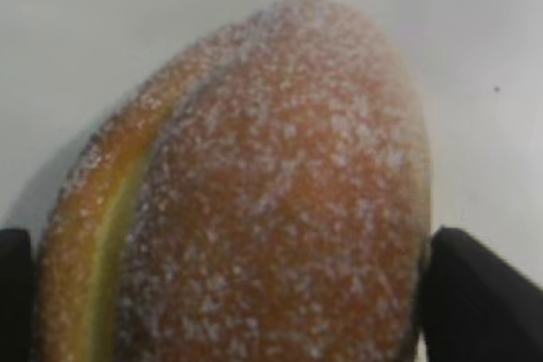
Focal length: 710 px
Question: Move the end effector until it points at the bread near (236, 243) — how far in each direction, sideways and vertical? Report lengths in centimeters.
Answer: 0.0 cm to the right; 1.9 cm up

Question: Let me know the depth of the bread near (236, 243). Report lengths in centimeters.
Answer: approximately 9.7 cm

